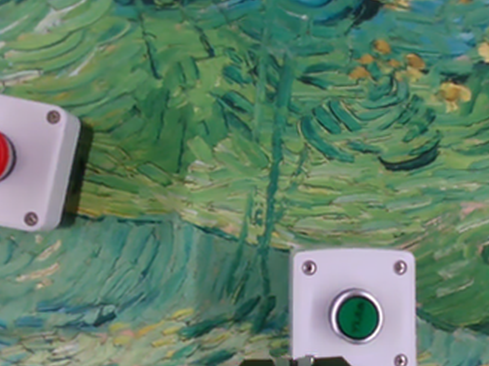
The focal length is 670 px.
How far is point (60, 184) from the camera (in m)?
0.40
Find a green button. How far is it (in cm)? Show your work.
Location: (358, 314)
Opposite edges: (338, 308), (376, 327)
Span in the image = sqrt((376 - 338)^2 + (327 - 308)^2) = 42 px
Actual span ≈ 2.3 cm
Depth = focal length * actual span / span in the image = 670 * 2.3 / 42 = 36.7 cm
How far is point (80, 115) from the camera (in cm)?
44.8
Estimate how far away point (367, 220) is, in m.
0.46
